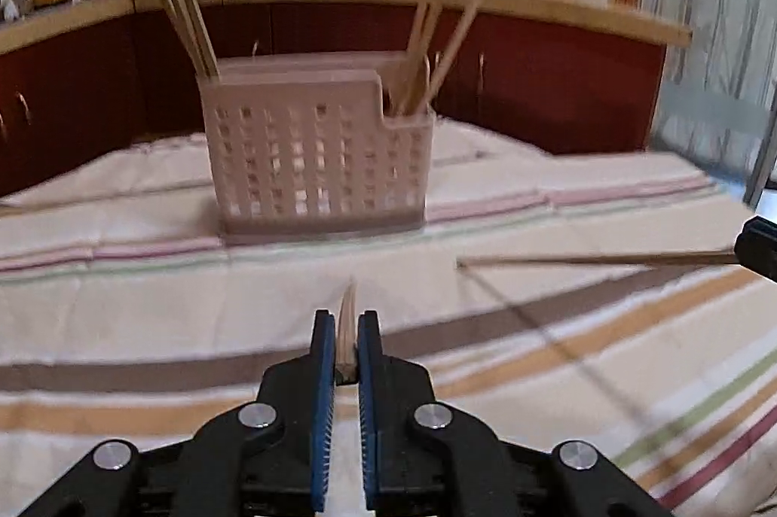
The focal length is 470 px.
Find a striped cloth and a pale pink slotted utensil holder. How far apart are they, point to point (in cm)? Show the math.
Striped cloth: at (90, 308), depth ≈ 32.0 cm
Pale pink slotted utensil holder: at (307, 155), depth ≈ 35.8 cm
Gap across the image ≈ 20.9 cm
Depth gap = 35.8 - 32.0 = 3.8 cm
Distance = √(gap across the image² + depth gap²) = √(20.9² + 3.8²) = 21.2 cm
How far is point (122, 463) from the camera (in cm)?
6.2
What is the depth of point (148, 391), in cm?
25.9
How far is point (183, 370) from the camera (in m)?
0.277
